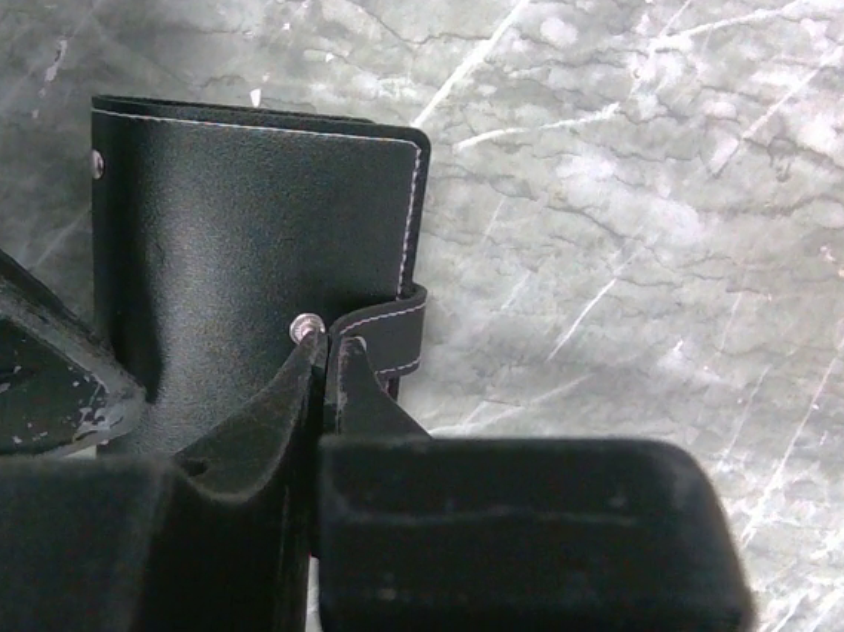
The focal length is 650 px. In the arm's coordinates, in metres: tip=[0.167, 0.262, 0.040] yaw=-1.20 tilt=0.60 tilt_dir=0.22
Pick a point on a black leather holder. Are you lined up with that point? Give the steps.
Black leather holder: pixel (257, 202)
Spot straight below the gripper: (330, 328)
Error right in the image: about -0.017 m
Error up in the image: about 0.033 m
Image right, in the arm's axes = (cos(yaw), sin(yaw)) = (cos(-1.20), sin(-1.20)) = (0.362, -0.932)
Image up, in the arm's axes = (-sin(yaw), cos(yaw)) = (0.932, 0.362)
Move = error right * image right + error up * image up = -0.017 * (0.362, -0.932) + 0.033 * (0.932, 0.362) = (0.025, 0.028) m
Goal = tip + move = (0.167, 0.262) + (0.025, 0.028) = (0.192, 0.290) m
Length of the move = sqrt(0.025^2 + 0.028^2) = 0.038 m
Lined up (within 0.02 m)? 0.038 >= 0.02, so no
